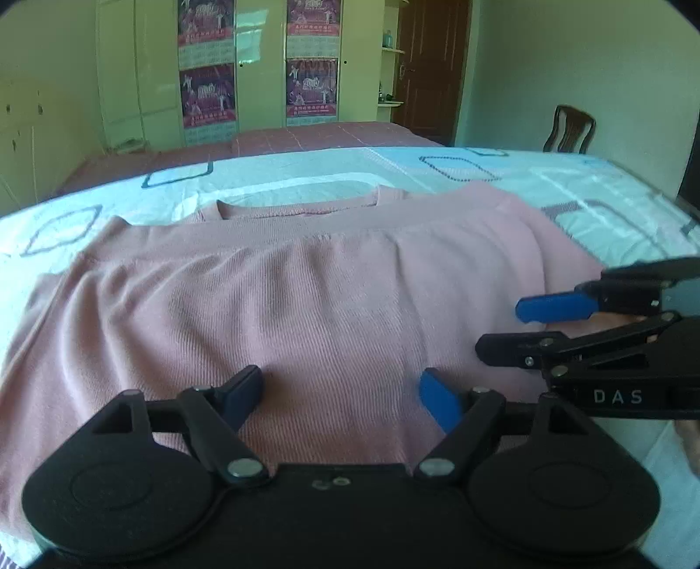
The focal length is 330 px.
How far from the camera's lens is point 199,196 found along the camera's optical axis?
0.34m

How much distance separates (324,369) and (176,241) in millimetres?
184

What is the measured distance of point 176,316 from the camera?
178mm

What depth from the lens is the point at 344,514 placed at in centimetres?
4.8

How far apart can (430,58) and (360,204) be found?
320.7cm

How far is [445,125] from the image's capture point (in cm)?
301.1

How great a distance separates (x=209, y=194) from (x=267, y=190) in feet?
0.23

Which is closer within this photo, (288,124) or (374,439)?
(374,439)

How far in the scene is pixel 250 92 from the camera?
188.2cm

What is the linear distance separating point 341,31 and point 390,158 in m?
2.15

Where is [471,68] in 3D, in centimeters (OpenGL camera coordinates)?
(134.8, 240.6, -259.2)

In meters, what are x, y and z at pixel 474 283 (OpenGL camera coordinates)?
(0.092, 0.010, -0.216)

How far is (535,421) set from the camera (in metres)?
0.07

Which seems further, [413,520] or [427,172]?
[427,172]

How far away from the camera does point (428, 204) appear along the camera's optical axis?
1.049 feet

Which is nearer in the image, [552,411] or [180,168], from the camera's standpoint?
[552,411]

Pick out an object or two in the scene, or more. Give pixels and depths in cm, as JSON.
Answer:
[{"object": "pale blue patterned bed sheet", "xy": [285, 174], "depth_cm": 38.9}]

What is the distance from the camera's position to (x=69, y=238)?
26.7 centimetres
